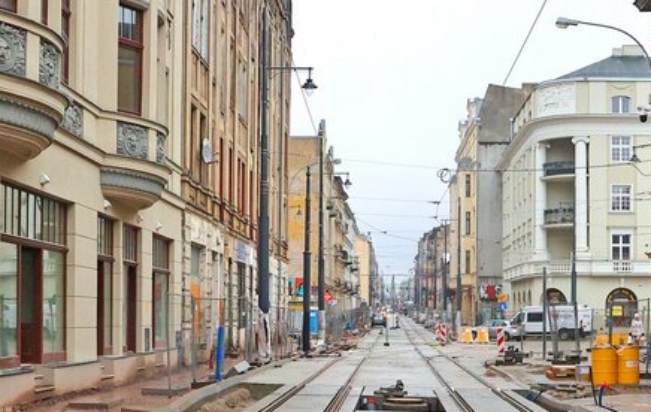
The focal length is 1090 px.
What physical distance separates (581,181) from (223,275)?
30.6 meters

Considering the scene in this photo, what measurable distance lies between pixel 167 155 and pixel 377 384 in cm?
746

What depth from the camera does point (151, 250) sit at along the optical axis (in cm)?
2554

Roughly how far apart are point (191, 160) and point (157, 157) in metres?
7.08

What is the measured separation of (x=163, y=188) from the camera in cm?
2487

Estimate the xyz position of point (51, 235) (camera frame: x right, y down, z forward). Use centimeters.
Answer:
(-476, 51, 1911)

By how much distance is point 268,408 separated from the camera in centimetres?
1931

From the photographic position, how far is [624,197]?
6162 cm

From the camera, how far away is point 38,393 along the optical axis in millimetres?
17492

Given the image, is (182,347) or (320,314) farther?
(320,314)

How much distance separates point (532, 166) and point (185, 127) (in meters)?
41.3

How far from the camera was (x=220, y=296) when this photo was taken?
118 feet

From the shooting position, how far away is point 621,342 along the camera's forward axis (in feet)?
86.6

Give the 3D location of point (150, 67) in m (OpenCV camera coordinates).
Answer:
(-3.73, -2.94, 23.48)

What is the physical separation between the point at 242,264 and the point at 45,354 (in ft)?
79.0

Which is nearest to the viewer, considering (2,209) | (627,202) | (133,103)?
(2,209)

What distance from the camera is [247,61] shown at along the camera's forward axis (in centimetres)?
4201

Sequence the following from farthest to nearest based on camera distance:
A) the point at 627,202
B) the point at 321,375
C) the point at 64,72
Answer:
the point at 627,202, the point at 321,375, the point at 64,72

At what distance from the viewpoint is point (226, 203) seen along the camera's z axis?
37063mm

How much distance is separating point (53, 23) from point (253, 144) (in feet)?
89.1

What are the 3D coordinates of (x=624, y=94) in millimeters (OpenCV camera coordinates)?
(17451, -6479, 62737)

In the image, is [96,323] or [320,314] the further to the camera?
[320,314]

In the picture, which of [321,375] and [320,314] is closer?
[321,375]
